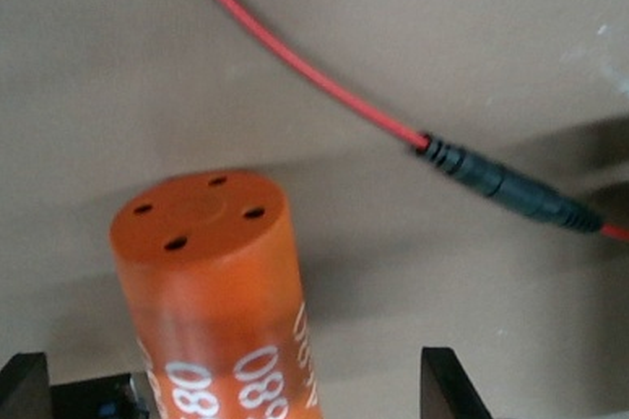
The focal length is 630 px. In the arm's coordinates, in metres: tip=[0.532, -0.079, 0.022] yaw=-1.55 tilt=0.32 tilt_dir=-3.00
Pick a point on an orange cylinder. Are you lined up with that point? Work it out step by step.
Orange cylinder: at (225, 340)
Where the gripper would land: (238, 363)
Offset right in the image ≈ -0.003 m
Offset up in the image ≈ 0.016 m
Image right, in the arm's axes = (cos(yaw), sin(yaw)) = (cos(-1.55), sin(-1.55)) = (0.021, -1.000)
Image up, in the arm's axes = (-sin(yaw), cos(yaw)) = (1.000, 0.021)
Move = offset right × image right + offset up × image up = -0.003 × (0.021, -1.000) + 0.016 × (1.000, 0.021) = (0.016, 0.003) m
New position = tip + move = (0.532, -0.079) + (0.016, 0.003) = (0.548, -0.076) m
Length of the move = √(0.016² + 0.003²) = 0.016 m
Lined up (within 0.02 m)? 0.016 < 0.02, so yes
